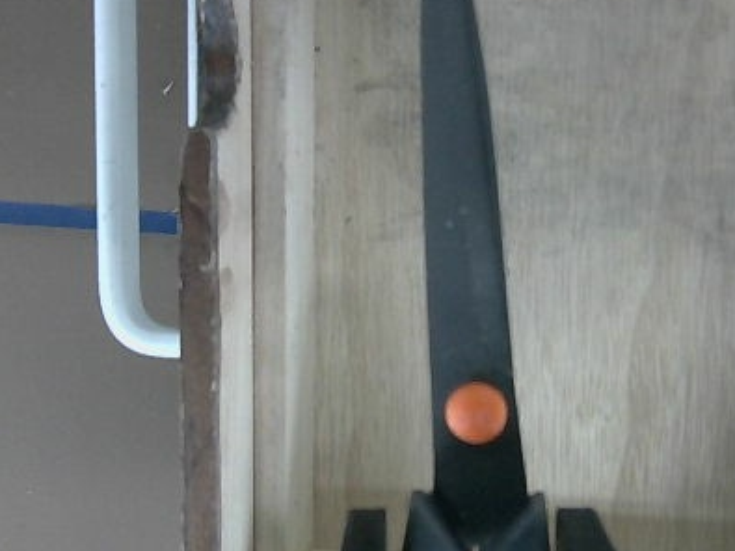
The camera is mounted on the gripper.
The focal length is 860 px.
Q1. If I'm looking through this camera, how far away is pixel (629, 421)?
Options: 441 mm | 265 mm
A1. 265 mm

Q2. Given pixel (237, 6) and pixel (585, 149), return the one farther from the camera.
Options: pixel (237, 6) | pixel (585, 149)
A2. pixel (585, 149)

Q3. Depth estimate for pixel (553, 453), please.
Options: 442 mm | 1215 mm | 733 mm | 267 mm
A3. 267 mm

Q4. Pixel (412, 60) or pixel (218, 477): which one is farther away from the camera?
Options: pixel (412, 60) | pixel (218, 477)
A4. pixel (412, 60)

